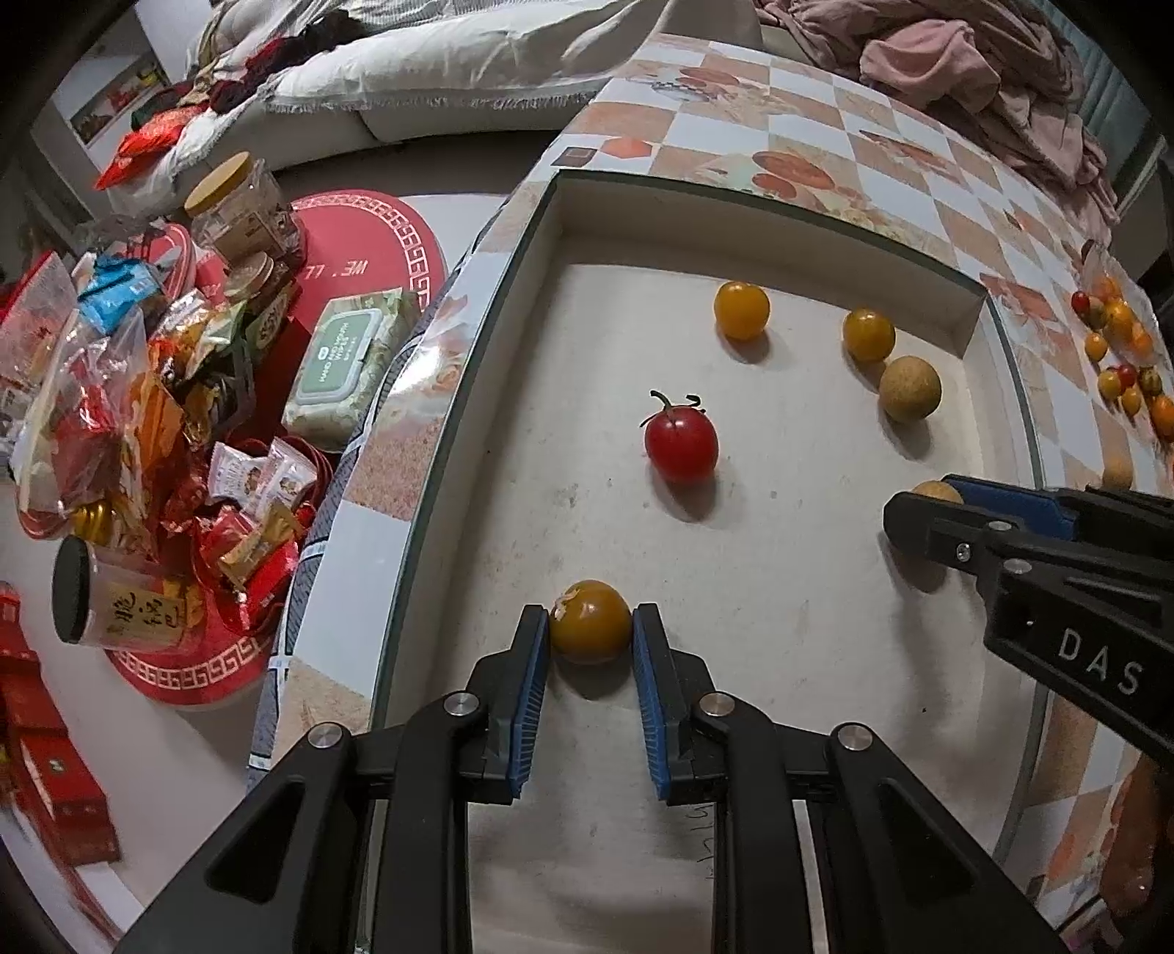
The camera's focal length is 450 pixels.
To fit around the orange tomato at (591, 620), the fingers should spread 2 centimetres.
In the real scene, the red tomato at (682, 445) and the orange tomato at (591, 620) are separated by 5 centimetres, point to point.
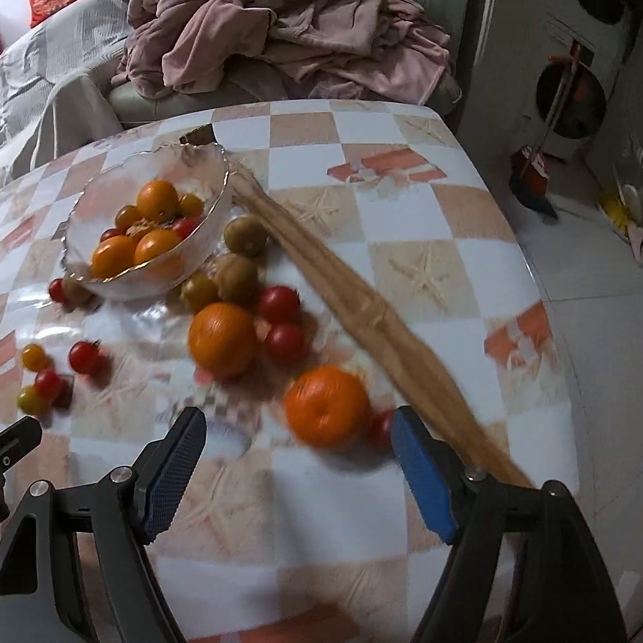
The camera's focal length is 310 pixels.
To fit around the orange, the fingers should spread 4 centimetres.
